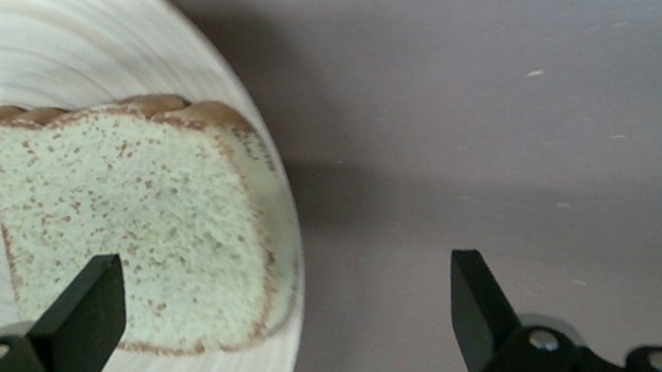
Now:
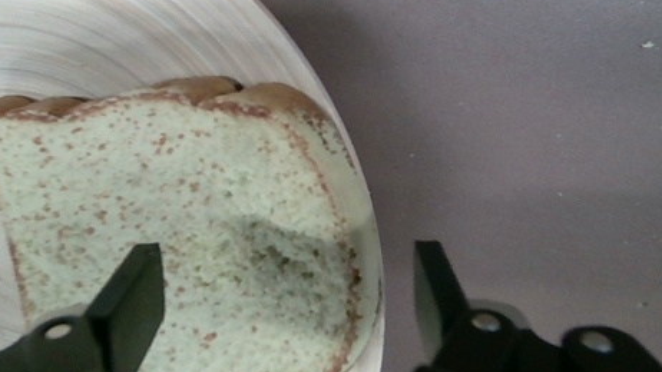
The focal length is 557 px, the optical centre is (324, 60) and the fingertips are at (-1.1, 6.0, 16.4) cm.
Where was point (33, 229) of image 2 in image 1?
[22, 217]
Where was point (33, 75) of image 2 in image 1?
[24, 89]
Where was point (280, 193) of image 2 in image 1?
[213, 190]
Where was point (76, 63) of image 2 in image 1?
[59, 80]
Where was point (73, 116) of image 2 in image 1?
[54, 125]
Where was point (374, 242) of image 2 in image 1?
[291, 230]
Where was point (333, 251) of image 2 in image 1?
[253, 238]
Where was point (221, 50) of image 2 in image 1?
[173, 73]
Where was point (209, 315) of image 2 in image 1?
[161, 289]
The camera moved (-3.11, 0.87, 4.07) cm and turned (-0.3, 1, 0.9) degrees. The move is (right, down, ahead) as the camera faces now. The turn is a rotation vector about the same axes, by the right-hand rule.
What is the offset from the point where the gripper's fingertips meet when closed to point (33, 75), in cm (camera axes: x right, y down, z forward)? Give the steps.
In image 1: (24, 89)
Lens distortion: small, but the shift is too small to rely on once the turn is undone
Depth by eye ≈ 21.1 cm
Right of the camera = (x - centre x) · depth / focal length = (33 - 324) · 21.1 / 557 = -11.0 cm
Down from the camera = (y - centre y) · depth / focal length = (75 - 60) · 21.1 / 557 = 0.6 cm
From the fingertips = (right, down, depth) - fingertips = (-11.0, 0.6, 21.1) - (-1.1, 6.0, 16.4) = (-9.9, -5.4, 4.7) cm
Would the fingertips close on that exact spot? no
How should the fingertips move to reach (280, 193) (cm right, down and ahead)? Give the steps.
In image 1: (213, 190)
Lens distortion: small
With the camera's turn undone = (213, 190) rotated by (0.3, -1, -0.9) degrees = (205, 189)
Parallax in x = 205 - 280 = -75 px
Pixels from centre = 205 - 324 = -119 px
Depth = (focal length · move right - pixels from centre · move ahead) / parallax = (557 · (-3.11) - (-119) · 4.07) / (-75) = (-1732.27 - (-484.33)) / (-75) = -1247.94 / (-75) = 16.6 cm
Right of the camera = (x - centre x) · depth / focal length = (280 - 324) · 16.6 / 557 = -1.3 cm
Down from the camera = (y - centre y) · depth / focal length = (193 - 60) · 16.6 / 557 = 4.0 cm
From the fingertips = (right, down, depth) - fingertips = (-1.3, 4.0, 16.6) - (-1.1, 6.0, 16.4) = (-0.2, -2.0, 0.2) cm
Would the fingertips close on that exact spot? no
